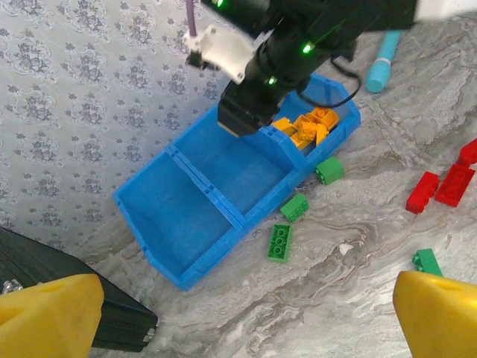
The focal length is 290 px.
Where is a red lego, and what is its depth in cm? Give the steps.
Location: (425, 190)
Edges: (411, 211), (435, 174)
Size in the image = √((435 − 411)² + (211 − 174)²) = 44 px
Real size ≈ 6.9 cm
Depth = focal length × real size / size in the image = 290 × 6.9 / 44 = 45.5 cm
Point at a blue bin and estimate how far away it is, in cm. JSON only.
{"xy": [194, 201], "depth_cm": 64.9}
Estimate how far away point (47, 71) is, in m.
0.493
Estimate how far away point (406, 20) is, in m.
0.206
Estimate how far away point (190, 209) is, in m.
0.644
